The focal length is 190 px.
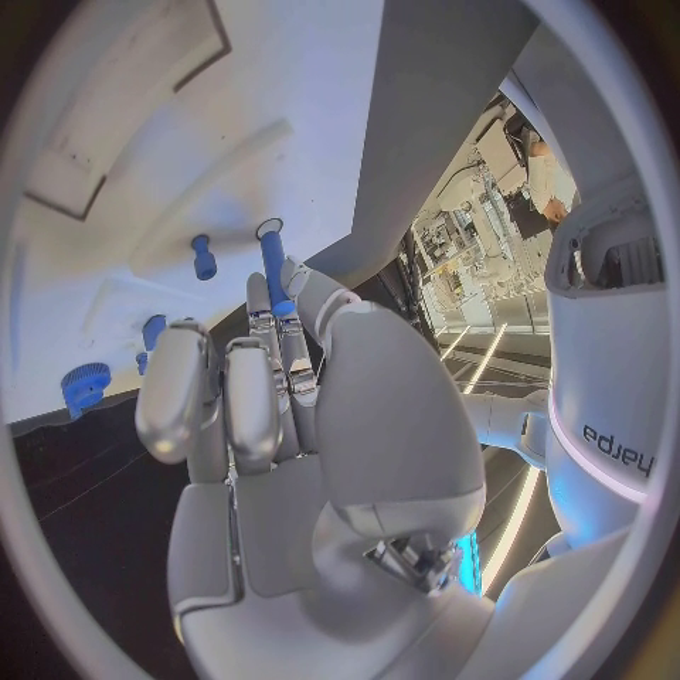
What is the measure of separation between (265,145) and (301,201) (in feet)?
0.189

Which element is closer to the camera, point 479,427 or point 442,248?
point 479,427

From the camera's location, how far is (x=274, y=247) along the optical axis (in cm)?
12.8

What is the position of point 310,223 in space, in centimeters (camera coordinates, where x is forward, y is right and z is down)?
(16.7, -2.1, -8.7)

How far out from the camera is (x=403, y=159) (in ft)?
0.474

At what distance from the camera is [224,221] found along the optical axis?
101 millimetres

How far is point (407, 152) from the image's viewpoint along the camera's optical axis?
0.138 meters

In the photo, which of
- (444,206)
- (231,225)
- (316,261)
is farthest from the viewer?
(444,206)

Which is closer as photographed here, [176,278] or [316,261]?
[176,278]

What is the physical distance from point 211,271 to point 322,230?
0.127 m

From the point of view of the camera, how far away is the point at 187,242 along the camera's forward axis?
9.3 centimetres

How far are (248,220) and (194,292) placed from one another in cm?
7.4

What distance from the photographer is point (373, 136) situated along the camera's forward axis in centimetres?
10.5

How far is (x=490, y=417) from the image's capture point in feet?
1.079

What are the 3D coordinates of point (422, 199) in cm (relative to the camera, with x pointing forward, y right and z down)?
(24.9, 13.8, -17.4)

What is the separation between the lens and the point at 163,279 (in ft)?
0.330

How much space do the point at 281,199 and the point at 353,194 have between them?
3.08 inches

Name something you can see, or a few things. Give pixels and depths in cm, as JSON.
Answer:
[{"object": "blue pin", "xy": [272, 271], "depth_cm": 12.6}]
